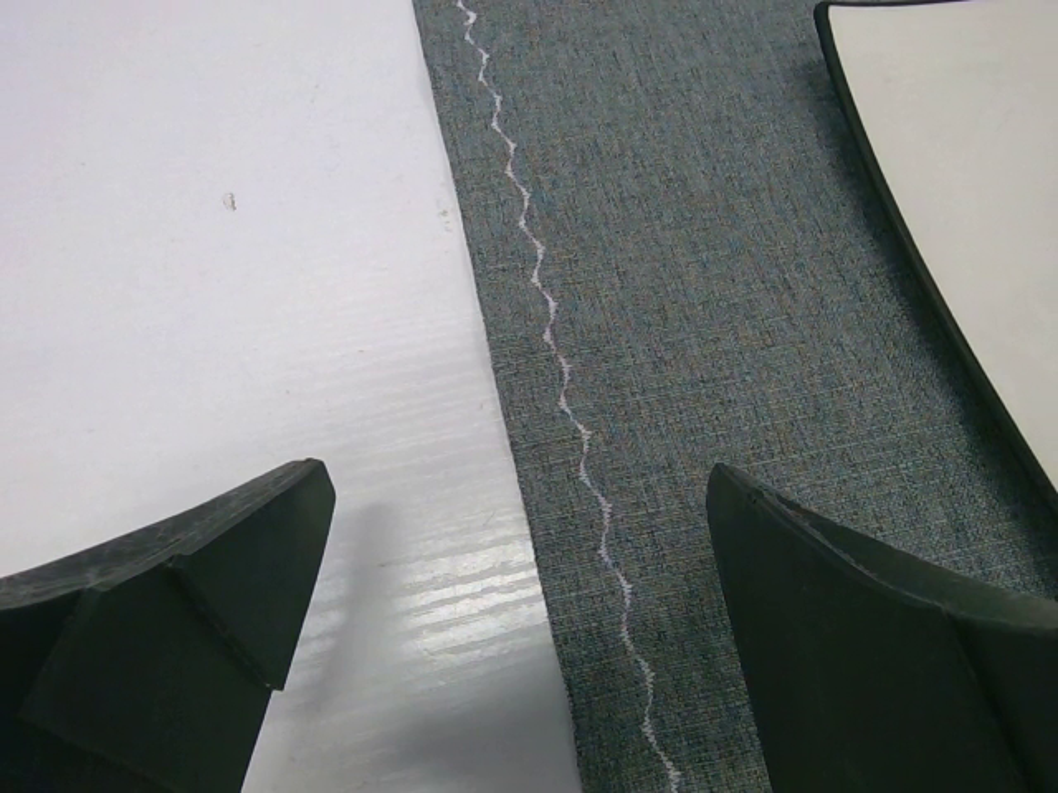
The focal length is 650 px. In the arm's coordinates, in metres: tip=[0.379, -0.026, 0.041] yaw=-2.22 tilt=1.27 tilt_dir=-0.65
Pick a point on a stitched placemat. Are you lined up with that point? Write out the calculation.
Stitched placemat: at (700, 293)
Where the gripper would land, going straight down: (519, 505)
Offset right in the picture ≈ 0.055 m
Offset up in the picture ≈ 0.068 m
Picture right, in the arm's axes = (cos(yaw), sin(yaw)) = (cos(-2.22), sin(-2.22)) = (-0.605, -0.797)
Picture up, in the arm's axes = (-sin(yaw), cos(yaw)) = (0.797, -0.605)
Move = offset right × picture right + offset up × picture up = 0.055 × (-0.605, -0.797) + 0.068 × (0.797, -0.605) = (0.021, -0.085) m
New position = tip + move = (0.379, -0.026) + (0.021, -0.085) = (0.400, -0.111) m
Length of the move = √(0.021² + (-0.085)²) = 0.088 m
Lined up (within 0.02 m)? 0.088 ≥ 0.02, so no
